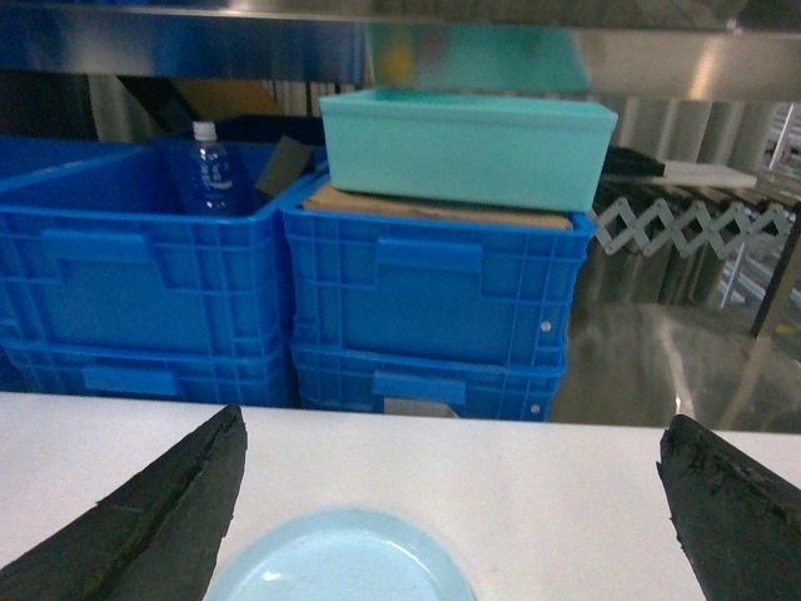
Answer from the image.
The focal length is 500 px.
<question>Would moving the gripper 0.09 m in its pointing direction leave it still before the blue tray located at (342, 559)?
1) Yes 2) No</question>
<answer>1</answer>
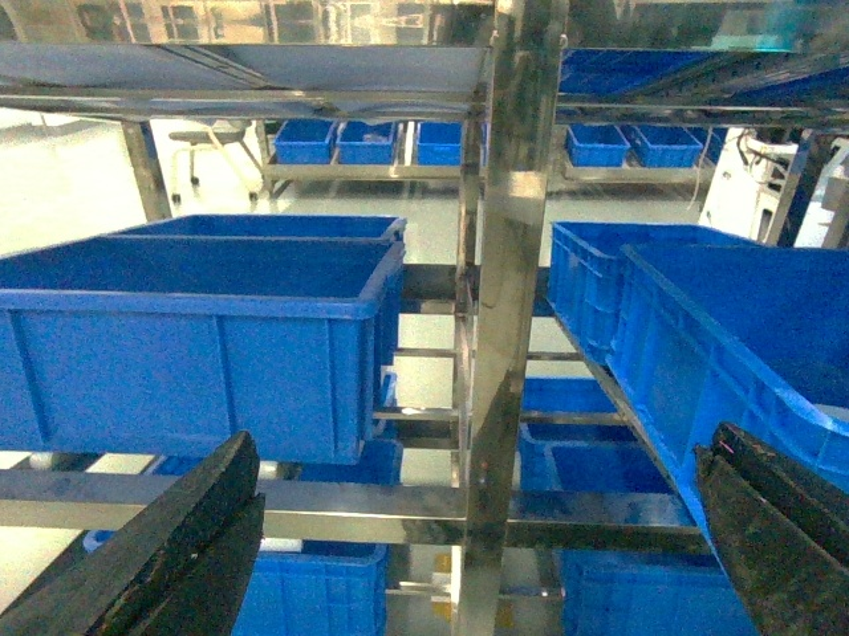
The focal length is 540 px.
<question>Would moving the gripper 0.33 m in its pointing direction leave it still before the steel post located at (504, 333)?
1) Yes 2) No</question>
<answer>2</answer>
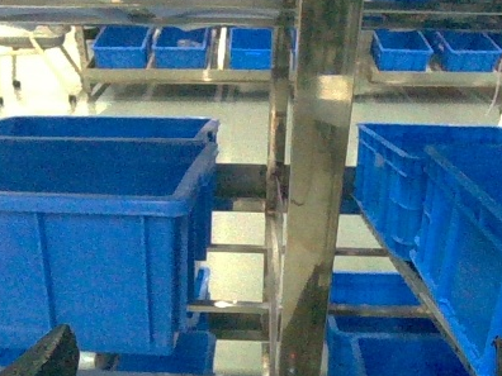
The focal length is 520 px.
<question>Would moving the gripper 0.2 m in its pointing direction leave it still before the crate located at (23, 243)?
1) No 2) Yes</question>
<answer>2</answer>
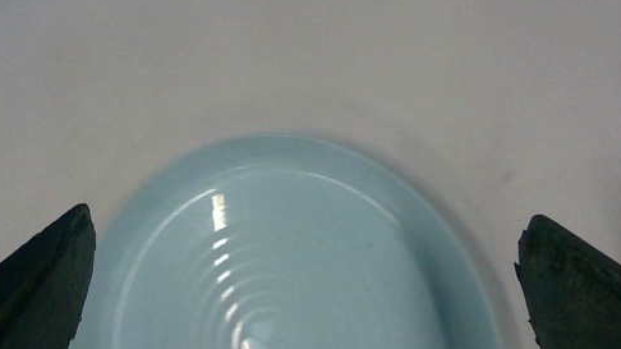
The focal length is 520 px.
<question>Would moving the gripper 0.1 m in its pointing direction leave it still before the blue tray located at (289, 281)?
1) No 2) Yes</question>
<answer>1</answer>
